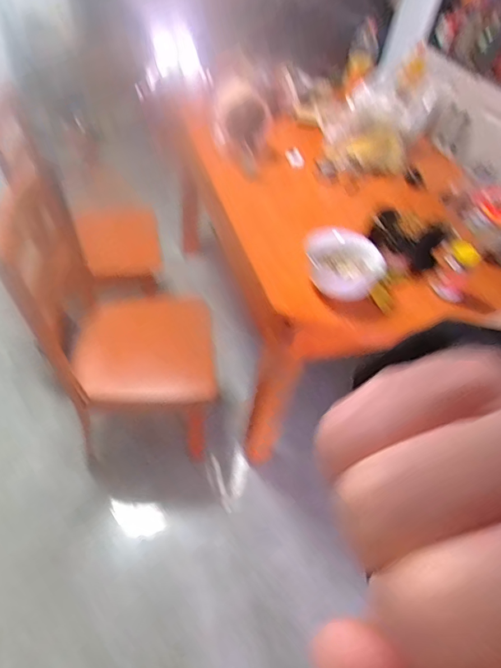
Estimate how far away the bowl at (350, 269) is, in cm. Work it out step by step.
Opposite edges: (308, 265), (387, 265)
Real span ~ 18.6 cm
Span in the image = 387 - 308 = 79 px
Focal length ~ 440 px
Depth = focal length * real span / span in the image = 440 * 18.6 / 79 = 103.6 cm
